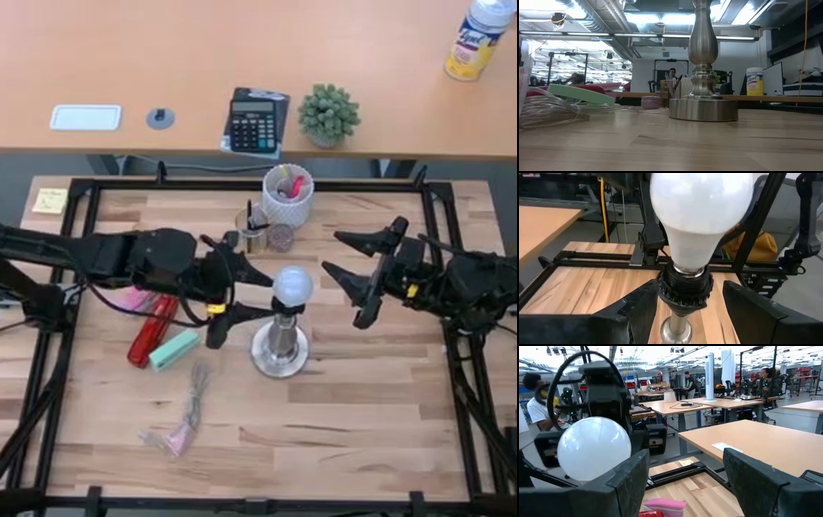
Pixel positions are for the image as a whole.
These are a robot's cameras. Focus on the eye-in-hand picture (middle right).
The straight-line distance between the gripper tips and the bulb at (702, 216) is 0.053 metres.
